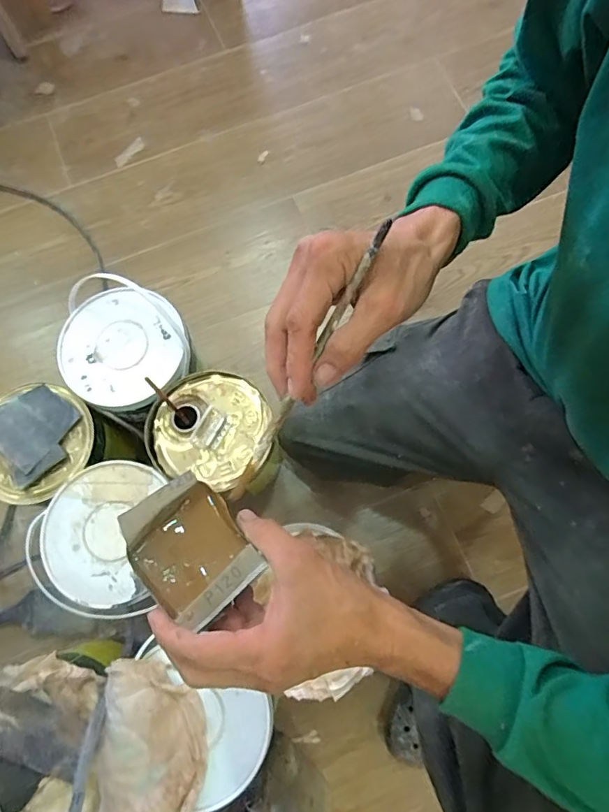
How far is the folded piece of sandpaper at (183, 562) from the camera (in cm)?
34.2
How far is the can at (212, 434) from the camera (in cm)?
74.2
